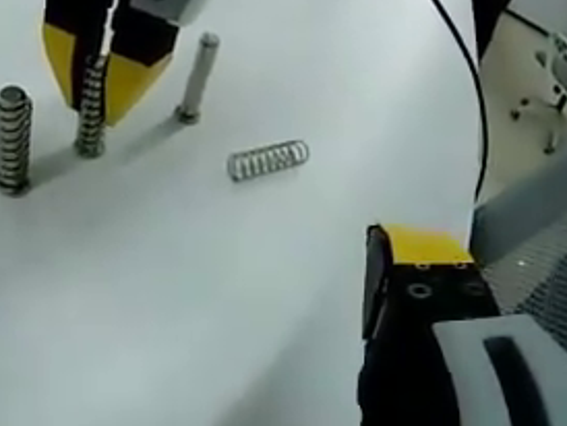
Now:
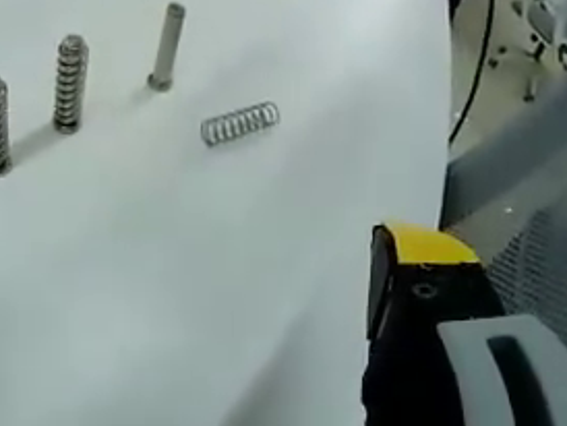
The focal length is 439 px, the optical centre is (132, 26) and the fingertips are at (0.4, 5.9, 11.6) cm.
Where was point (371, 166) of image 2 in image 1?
[395, 207]
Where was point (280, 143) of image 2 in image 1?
[307, 182]
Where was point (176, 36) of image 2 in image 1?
[208, 68]
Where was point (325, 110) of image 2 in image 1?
[354, 151]
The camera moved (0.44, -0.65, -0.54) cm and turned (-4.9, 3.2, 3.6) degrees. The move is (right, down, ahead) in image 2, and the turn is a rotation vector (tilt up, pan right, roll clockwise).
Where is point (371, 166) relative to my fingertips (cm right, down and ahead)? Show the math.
Match in image 1: (395, 207)
Lens distortion: too large to triangulate
Estimated depth ≈ 24.2 cm
Right of the camera ≈ 15.4 cm
Down from the camera ≈ 9.0 cm
Offset = (right, down, depth) − fingertips = (15.4, 9.0, 24.2) − (0.4, 5.9, 11.6) = (15.0, 3.1, 12.6) cm
If I closed now, would that point be between the fingertips? no
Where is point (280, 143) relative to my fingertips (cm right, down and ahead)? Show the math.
Match in image 1: (307, 182)
Lens distortion: too large to triangulate
Estimated depth ≈ 25.3 cm
Right of the camera ≈ 9.1 cm
Down from the camera ≈ 7.2 cm
Offset = (right, down, depth) − fingertips = (9.1, 7.2, 25.3) − (0.4, 5.9, 11.6) = (8.7, 1.3, 13.7) cm
If I closed now, would that point be between the fingertips? no
